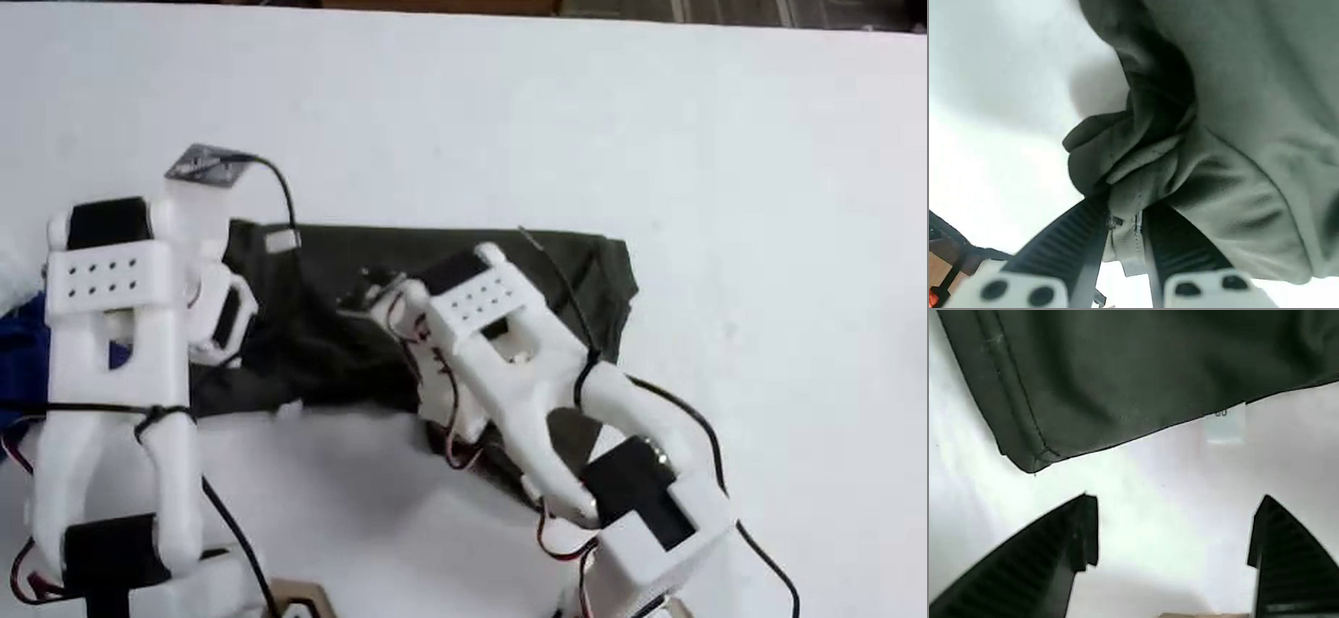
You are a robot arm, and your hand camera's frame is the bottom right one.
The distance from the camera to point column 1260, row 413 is 0.203m.
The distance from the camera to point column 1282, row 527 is 0.117m.
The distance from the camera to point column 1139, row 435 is 0.186m.
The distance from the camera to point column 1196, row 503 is 0.223m.
